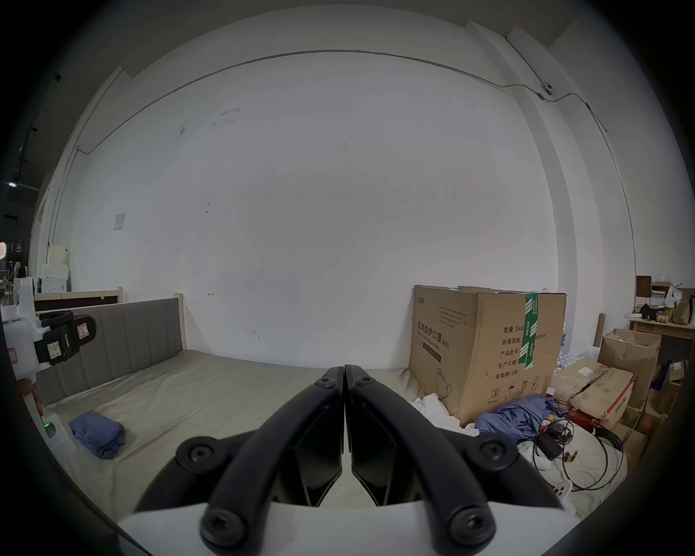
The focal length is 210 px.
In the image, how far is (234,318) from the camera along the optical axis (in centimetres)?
113.7

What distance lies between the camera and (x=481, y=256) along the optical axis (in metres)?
1.14

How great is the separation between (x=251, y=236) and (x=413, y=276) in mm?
984

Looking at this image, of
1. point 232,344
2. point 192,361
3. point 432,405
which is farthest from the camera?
point 232,344

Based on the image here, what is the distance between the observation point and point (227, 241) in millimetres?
1138

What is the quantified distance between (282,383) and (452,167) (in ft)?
5.38

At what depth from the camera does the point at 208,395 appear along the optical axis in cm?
65.4

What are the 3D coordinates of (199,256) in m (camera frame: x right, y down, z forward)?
(-0.979, -0.150, 1.135)

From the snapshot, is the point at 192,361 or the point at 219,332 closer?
the point at 192,361

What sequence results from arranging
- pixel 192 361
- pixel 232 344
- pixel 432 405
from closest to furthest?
pixel 432 405, pixel 192 361, pixel 232 344

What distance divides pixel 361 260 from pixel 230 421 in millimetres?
993

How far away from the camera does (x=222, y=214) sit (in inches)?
44.76

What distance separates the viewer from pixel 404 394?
0.82 m

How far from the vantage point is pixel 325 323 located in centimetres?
114.3

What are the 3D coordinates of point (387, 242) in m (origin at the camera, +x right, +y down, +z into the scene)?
(0.224, -0.205, 1.146)

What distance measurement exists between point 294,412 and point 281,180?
1.32m

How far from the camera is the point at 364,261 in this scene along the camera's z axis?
114.6 cm

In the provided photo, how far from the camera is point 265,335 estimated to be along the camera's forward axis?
1.14 metres

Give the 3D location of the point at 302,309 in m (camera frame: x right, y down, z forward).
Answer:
(-0.257, 0.176, 1.142)

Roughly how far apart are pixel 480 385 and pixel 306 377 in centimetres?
81.5

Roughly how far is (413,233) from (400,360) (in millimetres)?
759

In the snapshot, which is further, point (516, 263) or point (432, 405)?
point (516, 263)
